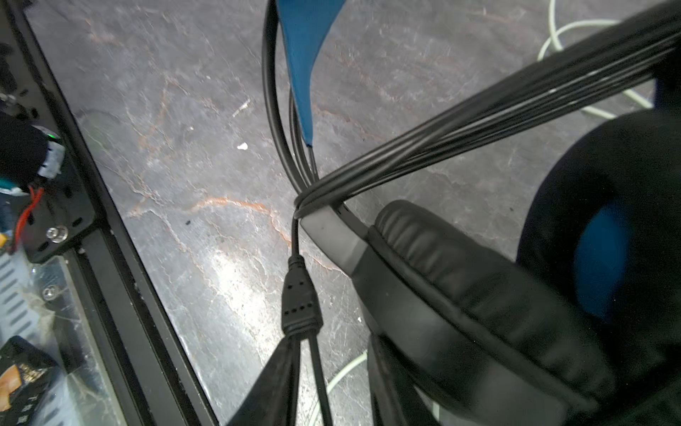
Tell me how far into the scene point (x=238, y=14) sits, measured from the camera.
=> 29cm
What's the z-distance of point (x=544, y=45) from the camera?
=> 25cm
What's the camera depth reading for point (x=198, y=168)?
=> 24cm
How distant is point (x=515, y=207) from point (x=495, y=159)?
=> 4cm
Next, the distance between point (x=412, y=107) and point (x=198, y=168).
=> 23cm
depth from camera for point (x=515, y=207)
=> 21cm
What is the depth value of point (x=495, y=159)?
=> 22cm
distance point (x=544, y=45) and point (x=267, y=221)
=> 33cm
